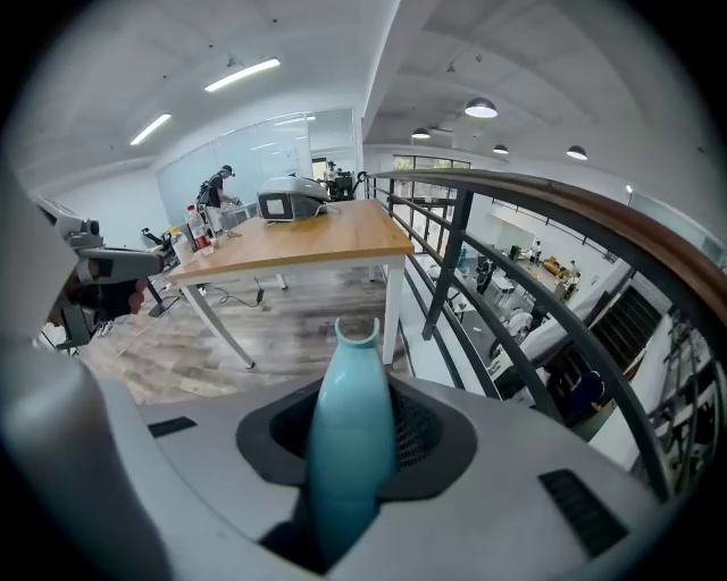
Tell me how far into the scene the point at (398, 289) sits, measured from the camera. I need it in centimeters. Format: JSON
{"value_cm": 62.9}
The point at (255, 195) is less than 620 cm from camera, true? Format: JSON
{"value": true}
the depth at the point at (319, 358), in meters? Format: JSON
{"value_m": 1.041}
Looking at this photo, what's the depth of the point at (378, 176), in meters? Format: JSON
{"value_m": 2.050}
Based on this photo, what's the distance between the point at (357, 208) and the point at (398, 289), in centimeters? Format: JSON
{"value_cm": 65.9}
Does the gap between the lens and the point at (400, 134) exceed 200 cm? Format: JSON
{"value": true}
